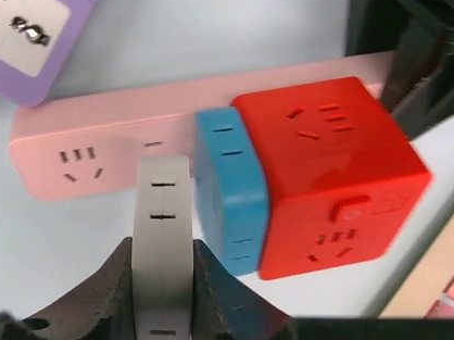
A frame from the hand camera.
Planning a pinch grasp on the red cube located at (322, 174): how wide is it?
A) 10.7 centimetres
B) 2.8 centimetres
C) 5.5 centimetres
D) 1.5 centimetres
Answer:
C
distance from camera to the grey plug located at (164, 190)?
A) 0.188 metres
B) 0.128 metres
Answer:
B
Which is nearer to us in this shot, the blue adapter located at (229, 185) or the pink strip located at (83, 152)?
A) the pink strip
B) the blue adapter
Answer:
B
